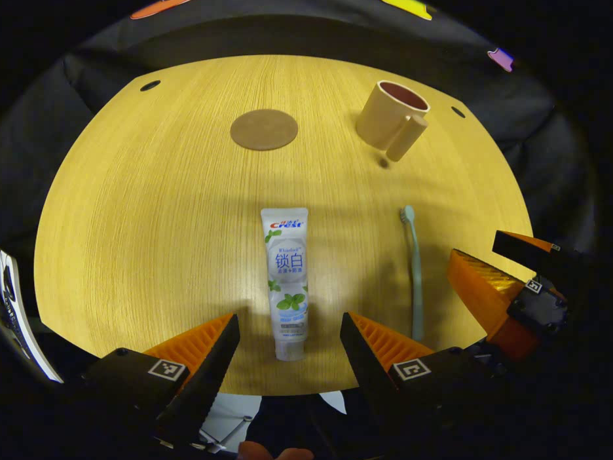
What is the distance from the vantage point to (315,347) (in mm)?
164

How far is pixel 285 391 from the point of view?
146 millimetres

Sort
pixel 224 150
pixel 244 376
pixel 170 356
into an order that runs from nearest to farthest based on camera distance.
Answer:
pixel 170 356, pixel 244 376, pixel 224 150

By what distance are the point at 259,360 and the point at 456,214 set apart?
31.2 cm

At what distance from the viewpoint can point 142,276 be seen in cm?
14.8

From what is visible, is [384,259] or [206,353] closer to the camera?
[206,353]

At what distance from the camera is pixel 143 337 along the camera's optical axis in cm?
13.1

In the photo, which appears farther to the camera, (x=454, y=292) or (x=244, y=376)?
(x=454, y=292)

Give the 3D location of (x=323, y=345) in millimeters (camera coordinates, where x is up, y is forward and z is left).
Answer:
(-120, 166, -17)

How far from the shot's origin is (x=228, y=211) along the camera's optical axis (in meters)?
0.184

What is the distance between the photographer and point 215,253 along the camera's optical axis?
0.172 m

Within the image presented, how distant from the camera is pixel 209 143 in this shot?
0.198 metres

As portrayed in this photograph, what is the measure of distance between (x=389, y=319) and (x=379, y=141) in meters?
0.230

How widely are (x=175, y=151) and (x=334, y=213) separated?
7.60 inches

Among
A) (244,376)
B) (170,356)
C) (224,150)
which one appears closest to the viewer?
(170,356)

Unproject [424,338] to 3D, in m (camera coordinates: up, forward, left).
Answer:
(-0.140, 0.184, -0.139)

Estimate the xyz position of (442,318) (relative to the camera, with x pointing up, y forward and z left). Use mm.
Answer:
(-121, 195, -169)

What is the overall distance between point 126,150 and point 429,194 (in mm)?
400

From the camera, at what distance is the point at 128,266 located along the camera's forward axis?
147 mm

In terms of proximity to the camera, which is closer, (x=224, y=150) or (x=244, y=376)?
(x=244, y=376)

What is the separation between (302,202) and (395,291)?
138mm

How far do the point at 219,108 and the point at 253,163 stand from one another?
0.397 ft

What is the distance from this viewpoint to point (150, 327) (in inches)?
5.38
